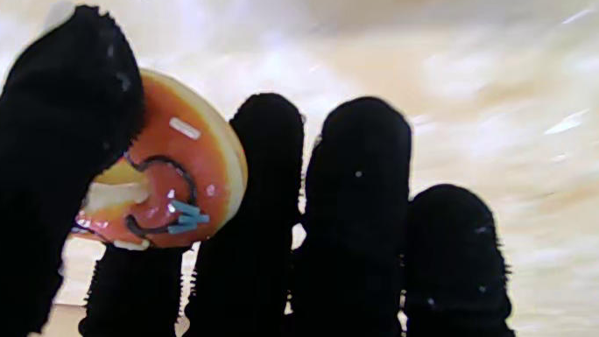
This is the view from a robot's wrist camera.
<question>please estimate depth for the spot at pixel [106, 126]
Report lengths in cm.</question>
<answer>The camera's distance to the spot at pixel [106, 126] comes out to 6.8 cm.</answer>
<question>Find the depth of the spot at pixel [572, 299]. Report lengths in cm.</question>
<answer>The spot at pixel [572, 299] lies at roughly 36.7 cm from the camera.</answer>
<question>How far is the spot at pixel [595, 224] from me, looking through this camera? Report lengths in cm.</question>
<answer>The spot at pixel [595, 224] lies at roughly 27.7 cm from the camera.</answer>
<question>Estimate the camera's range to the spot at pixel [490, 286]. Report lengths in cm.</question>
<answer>From where the picture was taken, the spot at pixel [490, 286] is about 10.7 cm away.</answer>
